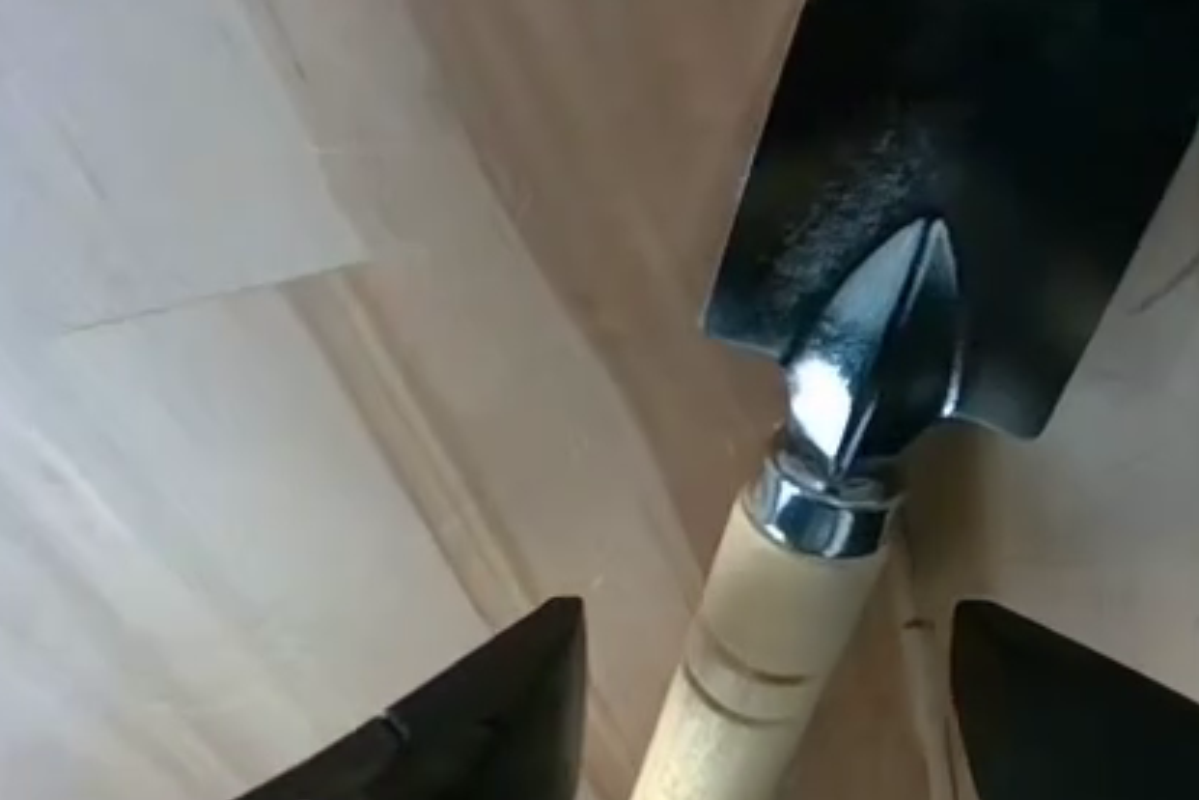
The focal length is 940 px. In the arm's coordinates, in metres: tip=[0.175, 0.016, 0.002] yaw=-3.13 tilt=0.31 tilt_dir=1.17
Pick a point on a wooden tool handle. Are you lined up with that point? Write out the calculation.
Wooden tool handle: pixel (780, 604)
Going straight down, the gripper lands at: (774, 662)
Gap right in the image ~ 0.000 m
Gap up in the image ~ 0.015 m
Image right, in the arm's axes = (cos(yaw), sin(yaw)) = (cos(-3.13), sin(-3.13)) = (-1.000, -0.012)
Image up, in the arm's axes = (-sin(yaw), cos(yaw)) = (0.012, -1.000)
Move = gap right * image right + gap up * image up = 0.000 * (-1.000, -0.012) + 0.015 * (0.012, -1.000) = (0.000, -0.015) m
New position = tip + move = (0.175, 0.016) + (0.000, -0.015) = (0.175, 0.001) m
Length of the move = sqrt(0.000**2 + (-0.015)**2) = 0.015 m
Lined up (within 0.02 m)? 0.015 < 0.02, so yes
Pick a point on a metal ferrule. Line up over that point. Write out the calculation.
Metal ferrule: pixel (818, 517)
Going straight down, the gripper lands at: (774, 662)
Gap right in the image ~ 0.003 m
Gap up in the image ~ 0.026 m
Image right, in the arm's axes = (cos(yaw), sin(yaw)) = (cos(-3.13), sin(-3.13)) = (-1.000, -0.012)
Image up, in the arm's axes = (-sin(yaw), cos(yaw)) = (0.012, -1.000)
Move = gap right * image right + gap up * image up = 0.003 * (-1.000, -0.012) + 0.026 * (0.012, -1.000) = (-0.003, -0.026) m
New position = tip + move = (0.175, 0.016) + (-0.003, -0.026) = (0.172, -0.010) m
Length of the move = sqrt((-0.003)**2 + (-0.026)**2) = 0.026 m
Lined up already (within 0.02 m)? 0.026 >= 0.02, so no
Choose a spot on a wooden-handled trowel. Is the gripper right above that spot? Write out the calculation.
Wooden-handled trowel: pixel (991, 88)
Going straight down, the gripper lands at: (774, 662)
Gap right in the image ~ 0.013 m
Gap up in the image ~ 0.065 m
Image right, in the arm's axes = (cos(yaw), sin(yaw)) = (cos(-3.13), sin(-3.13)) = (-1.000, -0.012)
Image up, in the arm's axes = (-sin(yaw), cos(yaw)) = (0.012, -1.000)
Move = gap right * image right + gap up * image up = 0.013 * (-1.000, -0.012) + 0.065 * (0.012, -1.000) = (-0.012, -0.065) m
New position = tip + move = (0.175, 0.016) + (-0.012, -0.065) = (0.163, -0.049) m
Length of the move = sqrt((-0.012)**2 + (-0.065)**2) = 0.066 m
Lined up (within 0.02 m)? 0.066 >= 0.02, so no
